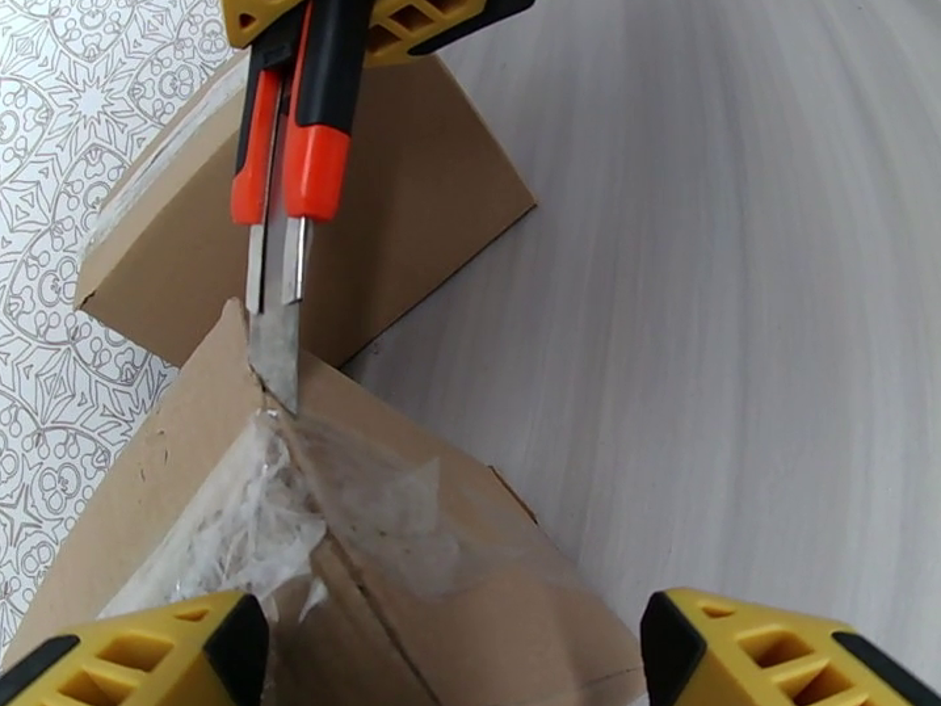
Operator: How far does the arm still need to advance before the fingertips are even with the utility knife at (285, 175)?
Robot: 59 mm
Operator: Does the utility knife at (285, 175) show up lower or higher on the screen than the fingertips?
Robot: Higher
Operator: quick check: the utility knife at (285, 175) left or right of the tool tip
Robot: Left
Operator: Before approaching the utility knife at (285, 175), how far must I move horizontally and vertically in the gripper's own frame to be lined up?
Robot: Left by 37 mm / up by 68 mm
